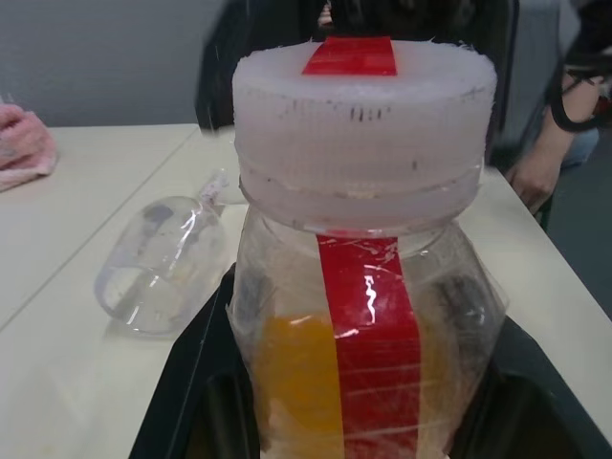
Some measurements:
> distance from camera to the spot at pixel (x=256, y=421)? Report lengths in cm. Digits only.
6.5
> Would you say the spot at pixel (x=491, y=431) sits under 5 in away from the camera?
yes
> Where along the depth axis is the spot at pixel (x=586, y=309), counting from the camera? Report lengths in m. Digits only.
0.246
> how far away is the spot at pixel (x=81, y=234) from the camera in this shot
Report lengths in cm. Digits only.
34.3
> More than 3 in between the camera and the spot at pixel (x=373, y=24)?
yes
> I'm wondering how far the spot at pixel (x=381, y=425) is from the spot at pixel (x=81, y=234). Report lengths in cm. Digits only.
35.9
